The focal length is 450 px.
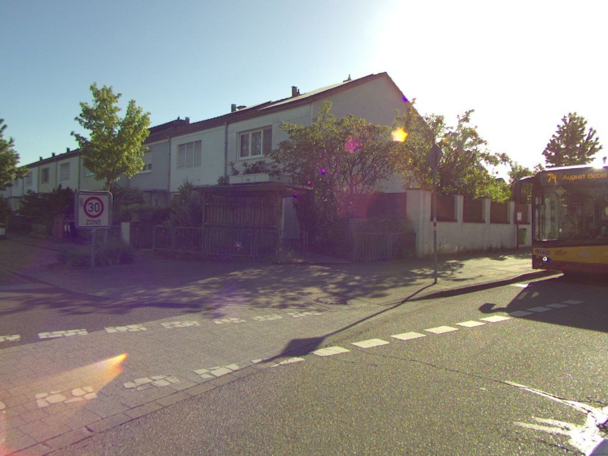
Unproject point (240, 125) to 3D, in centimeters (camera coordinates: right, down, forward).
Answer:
(-323, -496, 2211)

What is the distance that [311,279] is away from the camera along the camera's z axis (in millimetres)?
10343

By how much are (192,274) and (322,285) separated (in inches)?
124

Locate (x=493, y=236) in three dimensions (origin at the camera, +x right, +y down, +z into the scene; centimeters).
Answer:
(790, 35, 1959)

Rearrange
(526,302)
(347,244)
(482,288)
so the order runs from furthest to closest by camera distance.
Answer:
(347,244) > (482,288) > (526,302)

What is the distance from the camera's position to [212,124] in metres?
23.6

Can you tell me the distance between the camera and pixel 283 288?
9029mm

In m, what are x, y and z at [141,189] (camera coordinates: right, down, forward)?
(-10.46, -2.37, 27.67)

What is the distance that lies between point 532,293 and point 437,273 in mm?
2422

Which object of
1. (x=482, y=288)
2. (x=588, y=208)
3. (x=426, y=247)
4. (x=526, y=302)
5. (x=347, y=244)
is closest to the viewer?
(x=526, y=302)

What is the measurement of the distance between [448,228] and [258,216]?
24.2ft

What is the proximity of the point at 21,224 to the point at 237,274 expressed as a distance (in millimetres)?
24827

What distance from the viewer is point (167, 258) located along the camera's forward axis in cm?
1411

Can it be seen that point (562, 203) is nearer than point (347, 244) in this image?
Yes

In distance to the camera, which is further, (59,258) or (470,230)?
(470,230)

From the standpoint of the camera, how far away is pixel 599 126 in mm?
41065

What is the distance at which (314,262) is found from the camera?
13.1 metres

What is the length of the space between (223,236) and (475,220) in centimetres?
1028

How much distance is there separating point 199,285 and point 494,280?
22.6ft

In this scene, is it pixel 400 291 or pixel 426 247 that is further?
pixel 426 247

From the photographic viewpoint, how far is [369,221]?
15.6m

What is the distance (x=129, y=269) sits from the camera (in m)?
11.3

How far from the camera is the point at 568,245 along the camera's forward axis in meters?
12.0
